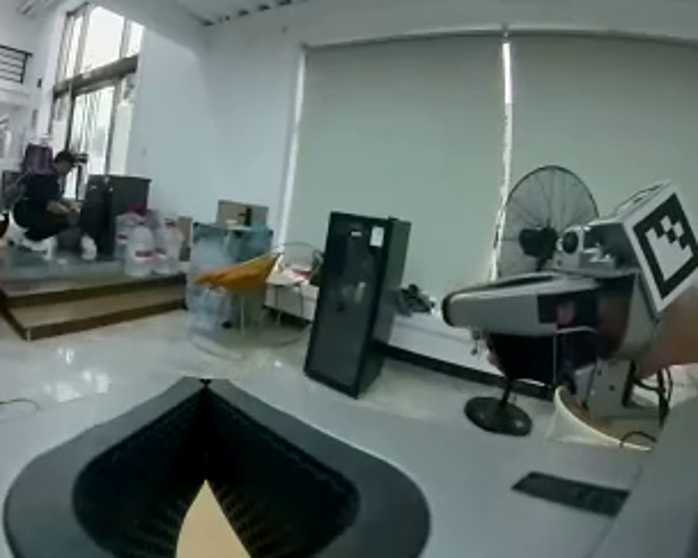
### Give an estimate of the distance between the spot at (297, 226) and the spot at (377, 143). Measure in m. Number only.
1.0

### From the camera's point of view, is the spot at (448, 21) or the spot at (297, 226) farther away?
spot at (297, 226)

### Distance from camera to the spot at (1, 407): does it exceed 0.66 m? Answer yes or no.
Yes.

### How much is the distance from the spot at (462, 258) to the spot at (37, 200), in m? Number only.
3.7

### Report the depth value at the spot at (37, 200). Measure in m. Number only.
2.3

### Of the spot at (462, 258) and the spot at (150, 129), which has the smaller depth?
spot at (462, 258)

